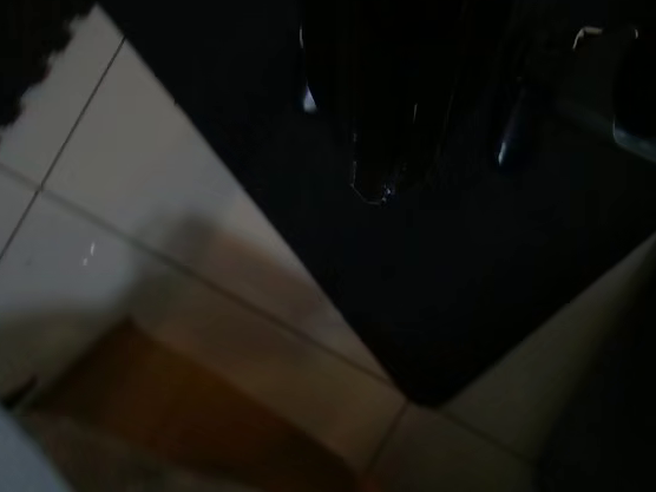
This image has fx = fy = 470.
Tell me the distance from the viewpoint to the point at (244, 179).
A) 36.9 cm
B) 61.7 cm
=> B
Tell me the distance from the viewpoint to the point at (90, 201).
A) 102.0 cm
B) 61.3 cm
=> B
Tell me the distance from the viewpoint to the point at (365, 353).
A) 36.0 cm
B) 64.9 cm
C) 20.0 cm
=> B
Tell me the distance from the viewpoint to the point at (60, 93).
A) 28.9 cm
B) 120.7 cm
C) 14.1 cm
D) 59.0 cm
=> D
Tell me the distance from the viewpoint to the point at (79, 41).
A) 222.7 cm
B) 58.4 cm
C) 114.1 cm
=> B
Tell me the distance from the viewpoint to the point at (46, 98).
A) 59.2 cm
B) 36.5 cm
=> A
